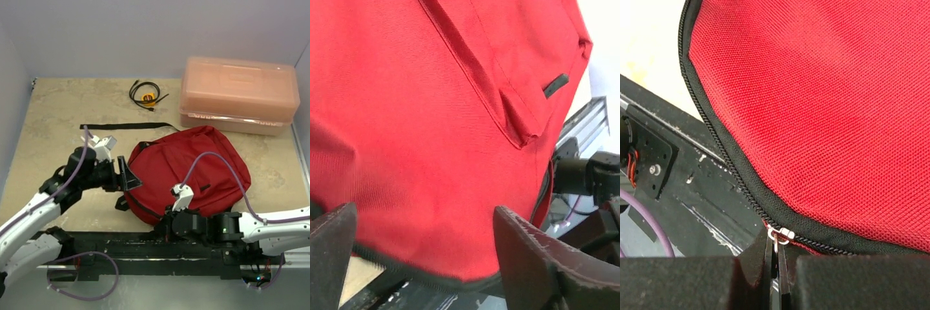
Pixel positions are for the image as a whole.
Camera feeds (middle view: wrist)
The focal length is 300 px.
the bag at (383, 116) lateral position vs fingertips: left: 1.2 inches
